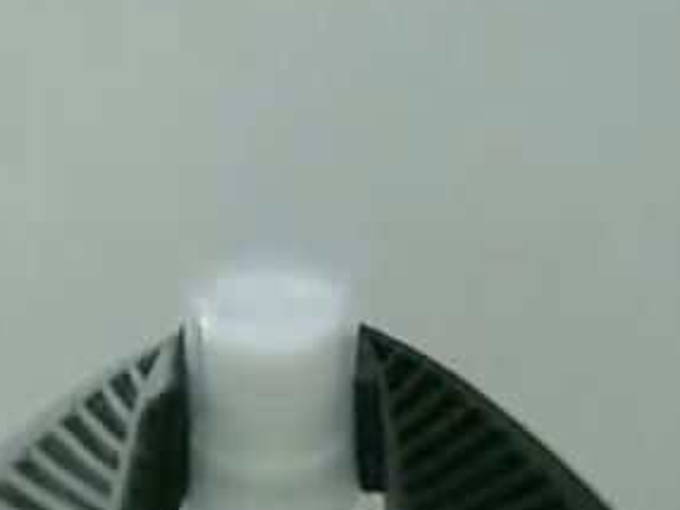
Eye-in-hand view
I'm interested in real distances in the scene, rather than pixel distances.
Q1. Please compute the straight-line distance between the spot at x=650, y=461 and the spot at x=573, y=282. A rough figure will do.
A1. Approx. 15 cm.

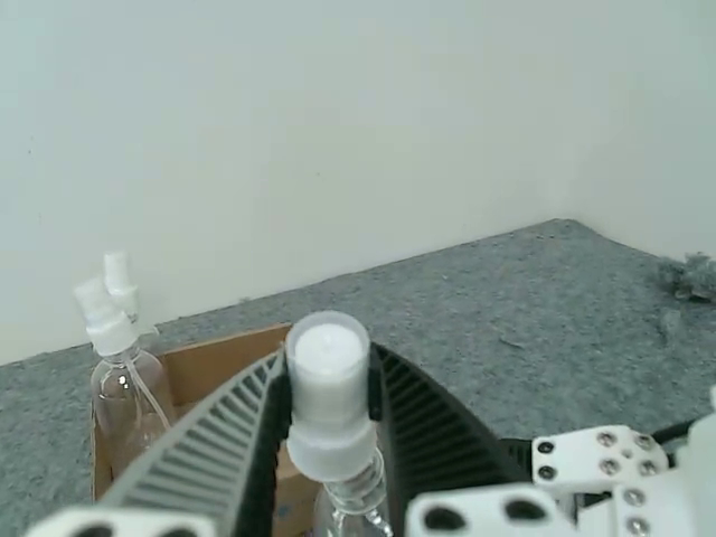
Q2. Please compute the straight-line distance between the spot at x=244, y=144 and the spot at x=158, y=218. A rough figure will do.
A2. Approx. 13 cm.

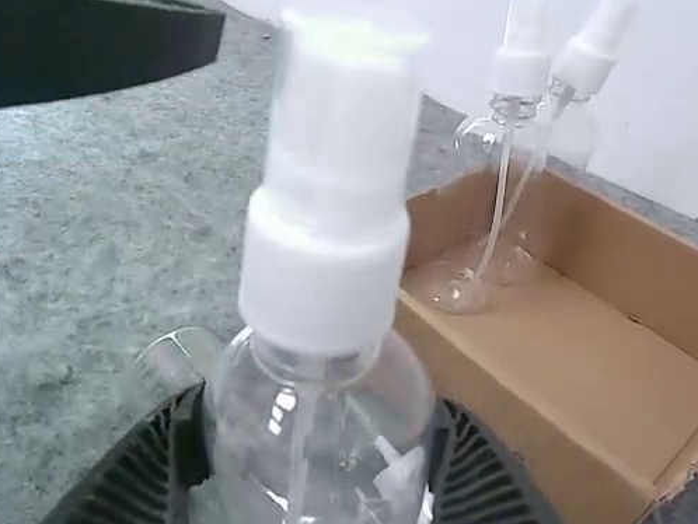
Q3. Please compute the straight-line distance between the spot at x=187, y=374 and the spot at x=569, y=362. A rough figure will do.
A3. Approx. 21 cm.

